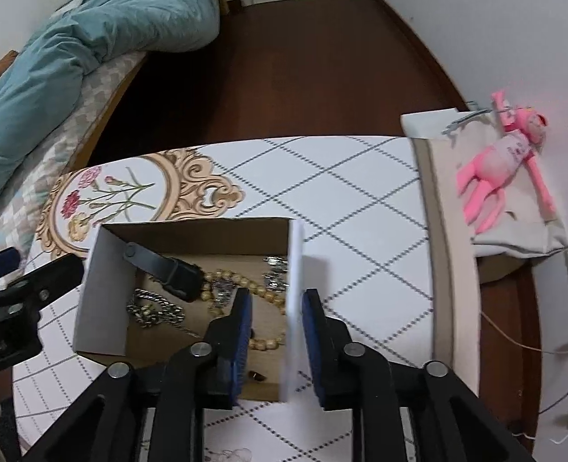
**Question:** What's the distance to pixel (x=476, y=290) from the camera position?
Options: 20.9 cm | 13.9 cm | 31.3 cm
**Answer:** 20.9 cm

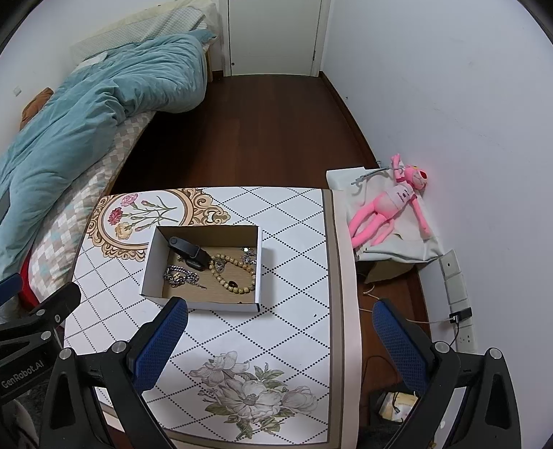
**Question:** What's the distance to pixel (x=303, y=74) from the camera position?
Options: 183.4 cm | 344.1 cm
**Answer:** 183.4 cm

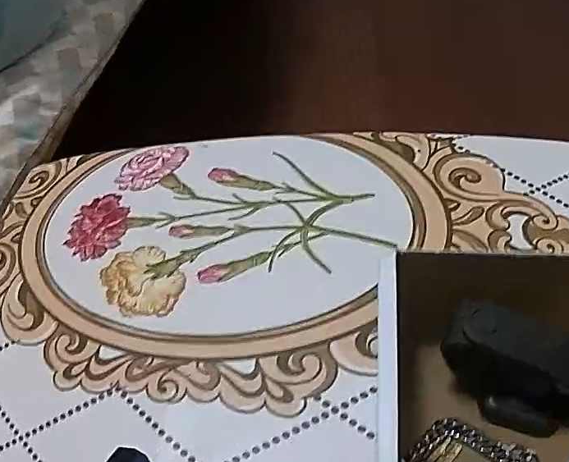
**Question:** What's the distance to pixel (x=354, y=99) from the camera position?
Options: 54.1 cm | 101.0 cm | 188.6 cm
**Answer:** 101.0 cm

